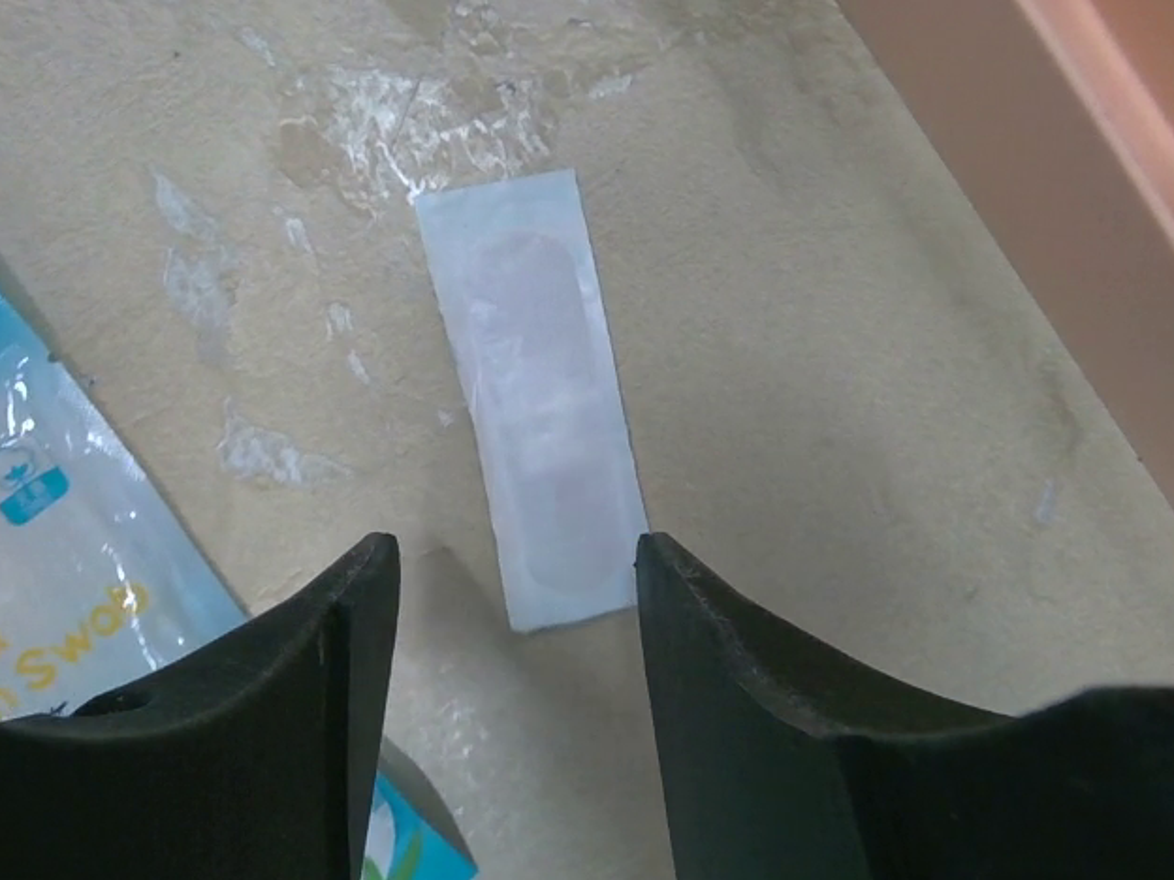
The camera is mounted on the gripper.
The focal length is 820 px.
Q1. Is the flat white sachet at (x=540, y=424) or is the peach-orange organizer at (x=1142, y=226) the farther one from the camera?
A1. The flat white sachet.

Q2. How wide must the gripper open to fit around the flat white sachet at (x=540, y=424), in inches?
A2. Approx. 1.2 in.

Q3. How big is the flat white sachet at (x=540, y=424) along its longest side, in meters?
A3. Approx. 0.091 m.

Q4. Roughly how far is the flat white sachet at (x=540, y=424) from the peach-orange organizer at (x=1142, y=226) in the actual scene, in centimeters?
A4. Approx. 10.4 cm.

